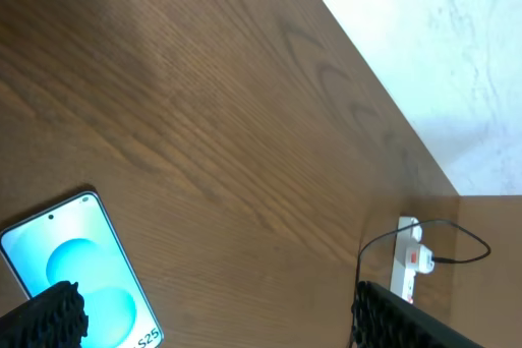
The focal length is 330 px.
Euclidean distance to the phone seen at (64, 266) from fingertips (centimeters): 17.7
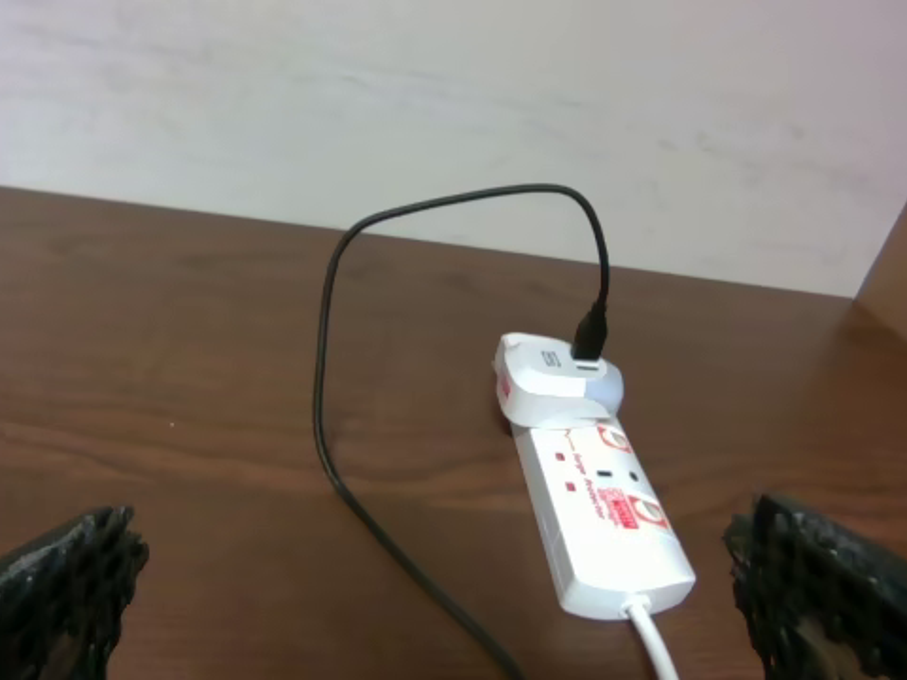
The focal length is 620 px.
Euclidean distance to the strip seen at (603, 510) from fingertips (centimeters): 22.5
